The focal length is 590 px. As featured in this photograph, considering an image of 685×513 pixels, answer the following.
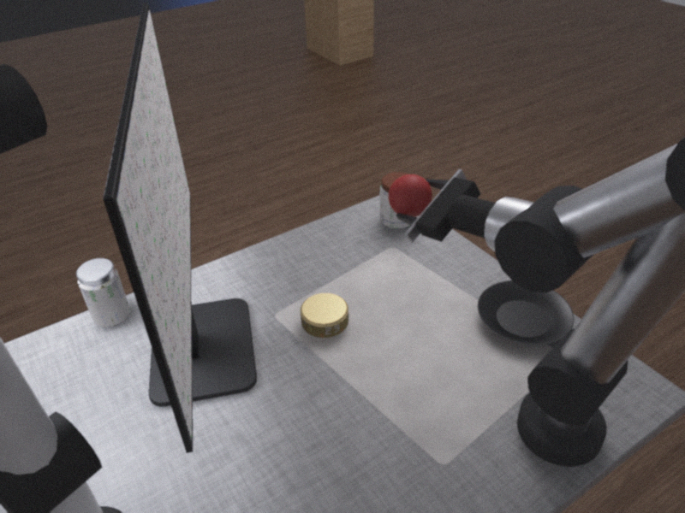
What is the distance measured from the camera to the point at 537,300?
1.07 metres

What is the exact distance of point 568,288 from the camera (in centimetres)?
211.6

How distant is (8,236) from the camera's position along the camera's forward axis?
245.8 centimetres

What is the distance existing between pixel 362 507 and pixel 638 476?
1.09 metres

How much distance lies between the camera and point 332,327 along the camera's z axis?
3.305ft

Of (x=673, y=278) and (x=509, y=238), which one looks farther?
(x=509, y=238)

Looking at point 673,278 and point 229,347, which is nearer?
point 673,278

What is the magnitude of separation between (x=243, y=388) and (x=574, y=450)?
1.606 ft

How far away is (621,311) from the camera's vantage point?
0.65 meters

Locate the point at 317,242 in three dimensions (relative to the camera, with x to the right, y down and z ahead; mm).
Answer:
(-53, -30, 1243)

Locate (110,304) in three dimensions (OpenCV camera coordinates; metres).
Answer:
(-0.402, 0.084, 1.029)

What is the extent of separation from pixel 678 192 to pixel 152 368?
0.79 meters

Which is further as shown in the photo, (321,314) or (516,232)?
(321,314)

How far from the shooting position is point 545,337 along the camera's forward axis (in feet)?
3.28

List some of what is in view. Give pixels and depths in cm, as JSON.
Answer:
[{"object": "monitor", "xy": [163, 251], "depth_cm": 71.0}, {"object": "plate", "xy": [525, 314], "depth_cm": 105.3}, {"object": "jar", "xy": [103, 292], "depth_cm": 100.8}, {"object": "can", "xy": [324, 315], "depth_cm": 101.8}]

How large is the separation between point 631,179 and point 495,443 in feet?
1.47

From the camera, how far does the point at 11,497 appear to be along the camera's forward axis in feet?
1.84

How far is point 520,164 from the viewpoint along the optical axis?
9.217 ft
